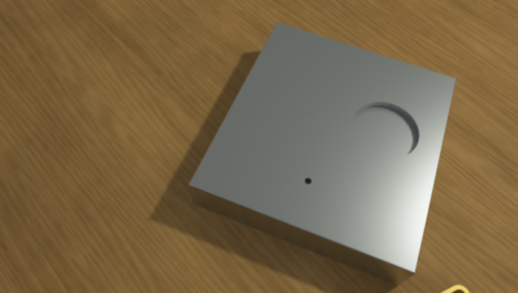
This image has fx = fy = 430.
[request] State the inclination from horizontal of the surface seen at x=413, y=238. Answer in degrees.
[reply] 0°
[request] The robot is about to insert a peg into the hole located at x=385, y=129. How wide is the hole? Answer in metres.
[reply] 0.05 m
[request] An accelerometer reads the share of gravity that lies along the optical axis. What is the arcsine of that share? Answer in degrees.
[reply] 59°
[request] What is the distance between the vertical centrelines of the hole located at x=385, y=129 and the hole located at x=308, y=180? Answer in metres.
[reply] 0.07 m
